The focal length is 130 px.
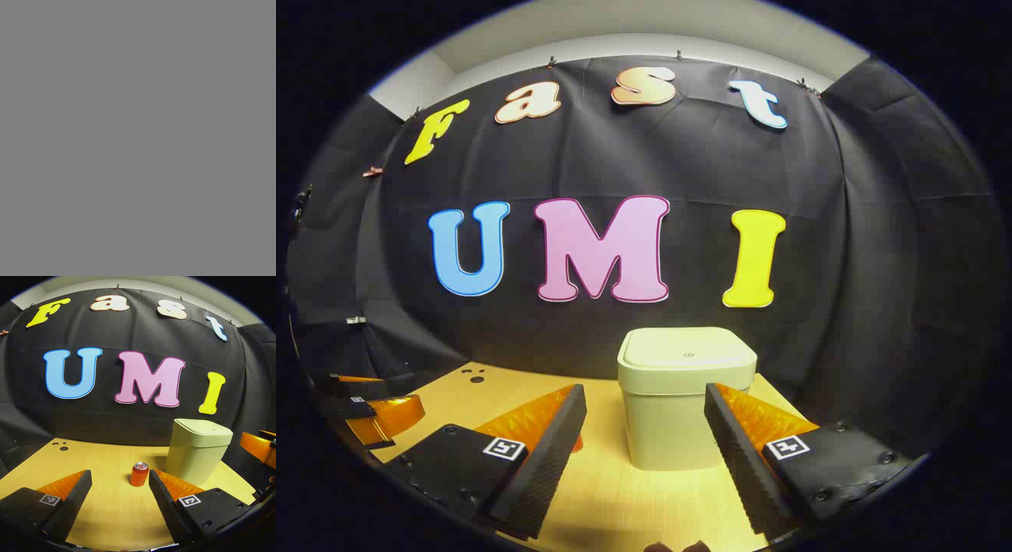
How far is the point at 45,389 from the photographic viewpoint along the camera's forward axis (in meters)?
0.539

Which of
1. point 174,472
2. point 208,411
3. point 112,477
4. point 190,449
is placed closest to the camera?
point 190,449

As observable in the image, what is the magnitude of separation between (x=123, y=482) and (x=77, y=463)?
24.7 centimetres

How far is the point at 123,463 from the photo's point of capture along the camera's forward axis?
1.880 ft

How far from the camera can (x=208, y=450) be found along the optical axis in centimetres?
32.9

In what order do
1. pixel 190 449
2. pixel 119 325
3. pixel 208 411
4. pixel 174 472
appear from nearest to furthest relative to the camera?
pixel 190 449 → pixel 174 472 → pixel 119 325 → pixel 208 411

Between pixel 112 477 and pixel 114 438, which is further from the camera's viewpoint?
pixel 114 438

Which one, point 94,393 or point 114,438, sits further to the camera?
point 114,438

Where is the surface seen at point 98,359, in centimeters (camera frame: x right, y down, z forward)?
(-20.0, -32.8, 56.4)

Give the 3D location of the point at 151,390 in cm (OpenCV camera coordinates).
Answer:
(7.5, -14.5, 64.3)

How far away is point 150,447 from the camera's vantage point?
0.808 m

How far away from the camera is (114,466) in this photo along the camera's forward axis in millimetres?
536

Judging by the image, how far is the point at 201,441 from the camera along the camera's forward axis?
0.314 m

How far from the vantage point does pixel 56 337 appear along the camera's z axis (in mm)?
462

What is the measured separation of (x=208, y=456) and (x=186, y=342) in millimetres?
680

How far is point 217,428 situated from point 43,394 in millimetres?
873

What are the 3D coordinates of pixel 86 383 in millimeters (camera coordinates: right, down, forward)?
(-266, -182, 581)

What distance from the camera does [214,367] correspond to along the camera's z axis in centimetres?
59.8

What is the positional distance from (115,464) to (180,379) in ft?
2.036

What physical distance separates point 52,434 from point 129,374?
65.1cm

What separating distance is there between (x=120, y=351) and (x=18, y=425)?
82.7 centimetres

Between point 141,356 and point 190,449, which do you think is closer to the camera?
point 190,449

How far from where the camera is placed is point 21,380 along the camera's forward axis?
0.480 metres
